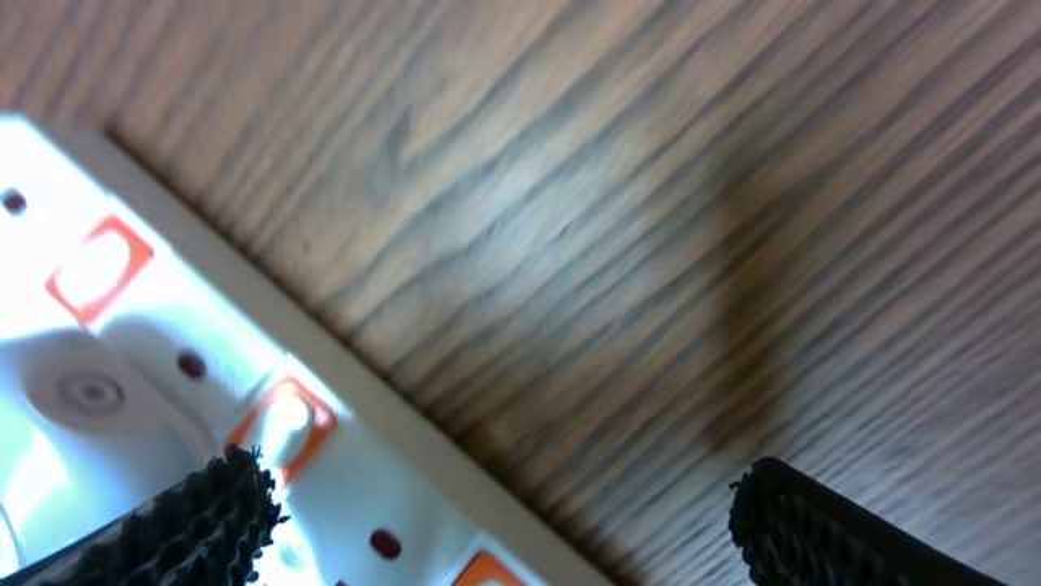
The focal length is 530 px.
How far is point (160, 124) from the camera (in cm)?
13.2
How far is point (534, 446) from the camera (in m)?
0.121
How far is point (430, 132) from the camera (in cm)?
11.6
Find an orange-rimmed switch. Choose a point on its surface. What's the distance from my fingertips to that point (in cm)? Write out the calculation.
Where the fingertips would meet: at (514, 484), depth ≈ 9.5 cm
Orange-rimmed switch: at (88, 282), depth ≈ 11.2 cm
Ahead = object depth - fingertip depth = 11.2 - 9.5 = 1.7 cm
Right of the fingertips ≈ -9.2 cm
Down from the fingertips ≈ -3.6 cm
Straight-line distance = sqrt(ahead^2 + right^2 + down^2) = sqrt(1.7^2 + (-9.2)^2 + (-3.6)^2) = 10.0 cm
